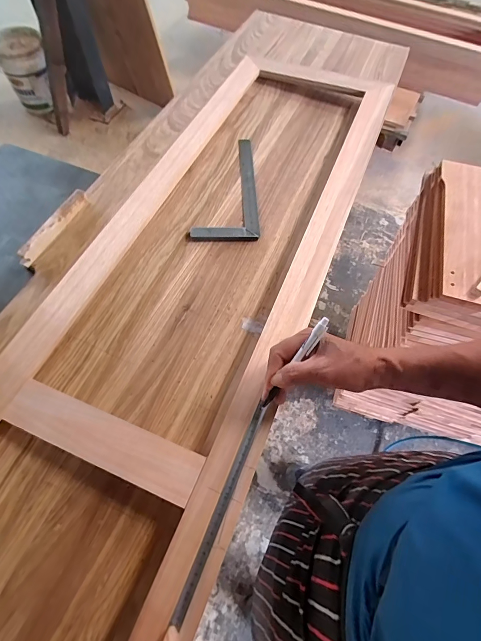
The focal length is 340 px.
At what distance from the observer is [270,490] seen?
4.026 feet

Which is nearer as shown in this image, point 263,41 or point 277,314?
point 277,314

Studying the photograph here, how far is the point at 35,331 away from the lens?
51.0cm

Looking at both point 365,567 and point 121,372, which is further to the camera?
point 121,372

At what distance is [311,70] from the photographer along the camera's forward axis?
0.83 meters

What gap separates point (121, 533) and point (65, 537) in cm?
6.6

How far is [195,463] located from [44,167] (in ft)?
2.22

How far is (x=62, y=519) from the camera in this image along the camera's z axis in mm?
419

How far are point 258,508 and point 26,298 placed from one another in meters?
1.04

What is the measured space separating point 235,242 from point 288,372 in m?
0.32

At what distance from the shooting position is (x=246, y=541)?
3.813 feet

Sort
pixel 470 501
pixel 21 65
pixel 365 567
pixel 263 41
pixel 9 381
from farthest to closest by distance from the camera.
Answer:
pixel 21 65, pixel 263 41, pixel 9 381, pixel 365 567, pixel 470 501

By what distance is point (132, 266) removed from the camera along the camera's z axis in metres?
0.60

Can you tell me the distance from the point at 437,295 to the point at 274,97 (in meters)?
0.61

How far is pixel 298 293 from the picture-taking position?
21.12 inches

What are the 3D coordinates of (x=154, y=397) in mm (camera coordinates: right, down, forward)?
(-124, 111, 490)

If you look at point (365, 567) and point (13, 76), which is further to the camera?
point (13, 76)

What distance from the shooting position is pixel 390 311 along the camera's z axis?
0.98 m

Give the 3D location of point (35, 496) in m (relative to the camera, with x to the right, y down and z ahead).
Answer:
(-0.258, 0.221, 0.428)

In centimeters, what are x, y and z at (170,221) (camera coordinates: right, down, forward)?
(-13.5, -19.1, 65.4)

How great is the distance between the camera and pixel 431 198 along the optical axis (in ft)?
2.88

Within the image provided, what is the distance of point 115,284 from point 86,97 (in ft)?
6.70

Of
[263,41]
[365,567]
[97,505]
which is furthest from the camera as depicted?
[263,41]
